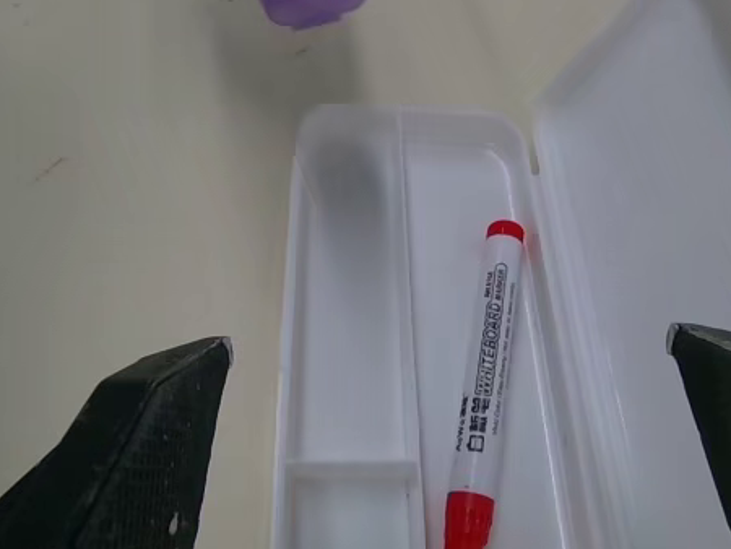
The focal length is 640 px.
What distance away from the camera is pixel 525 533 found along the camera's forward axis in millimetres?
181

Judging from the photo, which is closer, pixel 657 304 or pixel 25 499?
pixel 25 499

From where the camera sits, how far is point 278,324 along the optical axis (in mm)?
209

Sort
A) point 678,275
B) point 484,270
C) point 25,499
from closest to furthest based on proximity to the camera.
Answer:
point 25,499
point 678,275
point 484,270

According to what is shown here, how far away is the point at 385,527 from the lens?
0.18 metres

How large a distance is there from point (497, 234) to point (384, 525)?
10.3cm

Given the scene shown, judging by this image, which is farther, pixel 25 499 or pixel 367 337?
pixel 367 337

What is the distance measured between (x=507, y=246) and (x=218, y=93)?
131 mm

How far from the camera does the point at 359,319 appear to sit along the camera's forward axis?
0.21 m

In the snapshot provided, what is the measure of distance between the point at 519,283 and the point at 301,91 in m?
0.12

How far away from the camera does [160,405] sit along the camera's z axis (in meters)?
0.07

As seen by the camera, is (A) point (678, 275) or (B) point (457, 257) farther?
(B) point (457, 257)

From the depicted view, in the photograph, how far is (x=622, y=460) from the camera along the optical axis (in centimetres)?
17.9

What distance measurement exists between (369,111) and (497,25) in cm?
8.9

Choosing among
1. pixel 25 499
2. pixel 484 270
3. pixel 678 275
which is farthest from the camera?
pixel 484 270

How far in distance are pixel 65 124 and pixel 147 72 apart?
0.128 ft

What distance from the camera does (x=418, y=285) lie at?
22.0 centimetres

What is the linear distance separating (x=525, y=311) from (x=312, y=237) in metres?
0.08

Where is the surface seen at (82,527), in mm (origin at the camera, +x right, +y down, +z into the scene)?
(-26, 23, 59)

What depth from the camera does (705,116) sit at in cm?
17.0

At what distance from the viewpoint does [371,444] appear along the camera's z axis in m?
0.19

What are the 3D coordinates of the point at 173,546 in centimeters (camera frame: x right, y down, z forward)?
(-2.3, 3.3, 7.8)

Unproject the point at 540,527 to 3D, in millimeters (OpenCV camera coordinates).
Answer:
(51, 73, 182)
